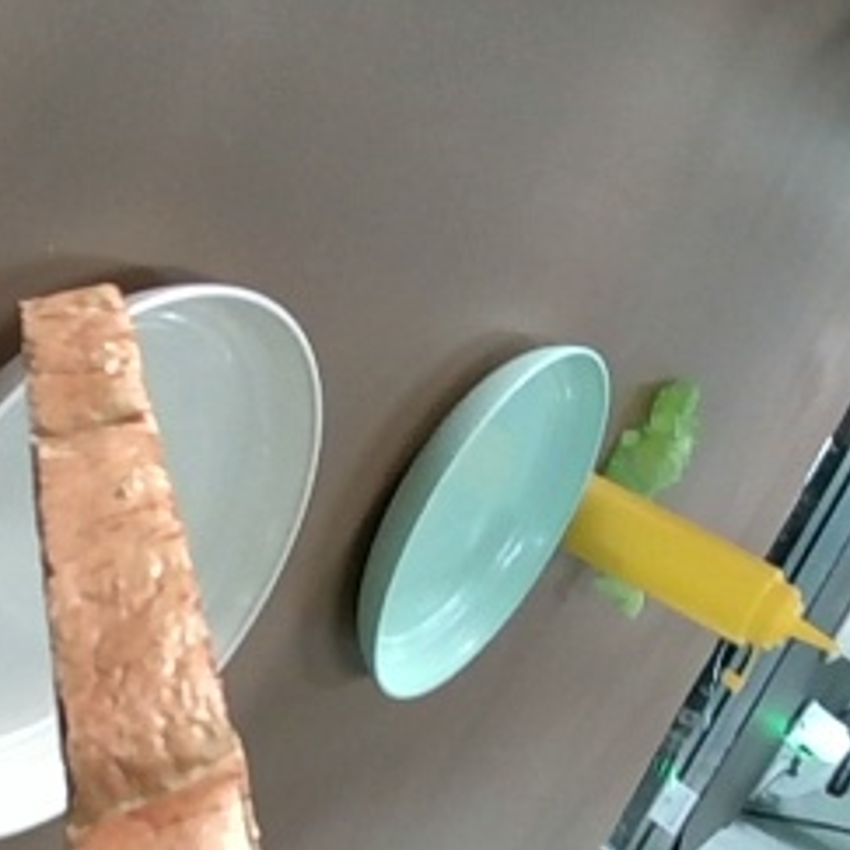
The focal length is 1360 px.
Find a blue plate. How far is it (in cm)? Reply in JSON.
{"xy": [480, 512], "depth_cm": 71.0}
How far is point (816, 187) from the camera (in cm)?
92.7
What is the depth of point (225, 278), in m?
0.438
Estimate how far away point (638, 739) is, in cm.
143.7
